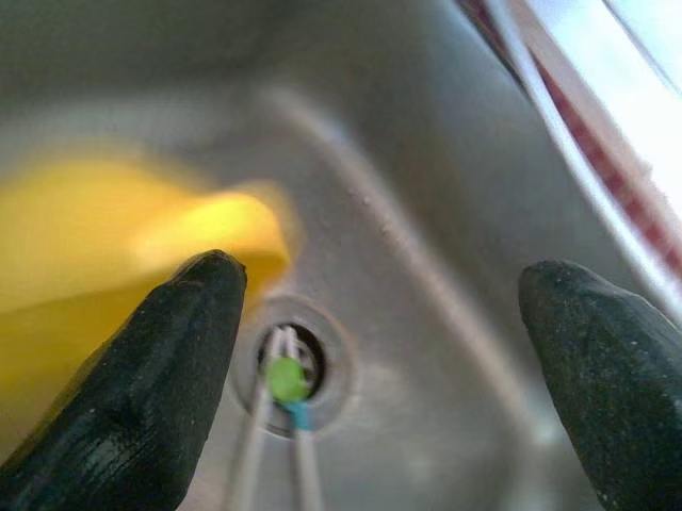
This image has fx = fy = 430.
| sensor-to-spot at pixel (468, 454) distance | 307 millimetres |
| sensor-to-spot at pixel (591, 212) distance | 243 millimetres |
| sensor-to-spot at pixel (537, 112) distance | 245 millimetres |
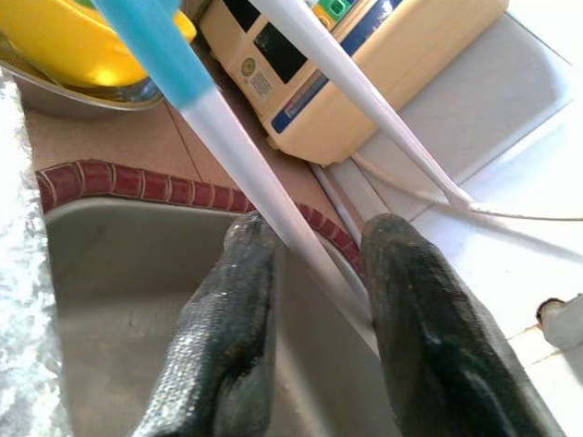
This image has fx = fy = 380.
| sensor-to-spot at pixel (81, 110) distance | 192 millimetres |
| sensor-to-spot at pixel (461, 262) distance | 412 millimetres |
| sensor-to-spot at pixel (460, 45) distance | 388 millimetres |
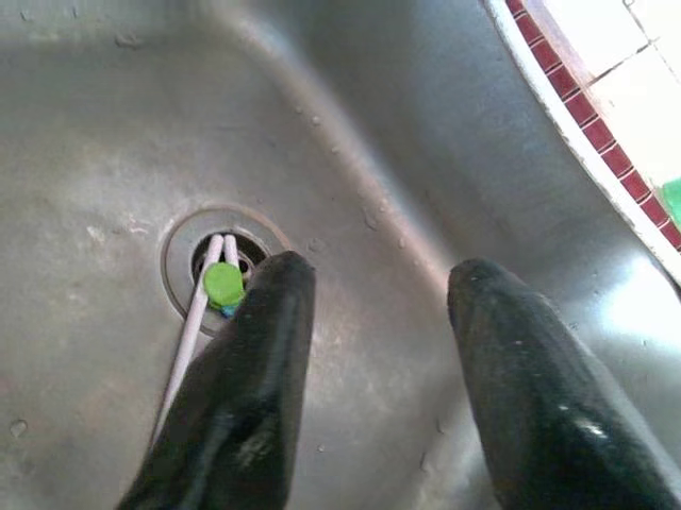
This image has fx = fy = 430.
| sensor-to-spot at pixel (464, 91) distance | 260 millimetres |
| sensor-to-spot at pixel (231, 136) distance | 290 millimetres |
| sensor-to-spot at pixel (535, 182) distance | 258 millimetres |
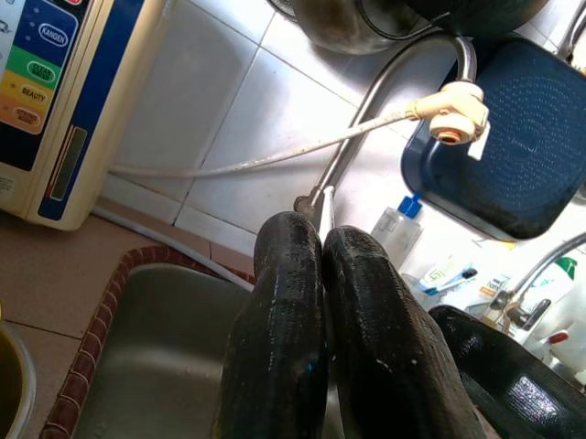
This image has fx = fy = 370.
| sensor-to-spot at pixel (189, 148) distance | 491 millimetres |
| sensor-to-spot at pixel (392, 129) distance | 567 millimetres |
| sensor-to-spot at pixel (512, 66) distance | 492 millimetres |
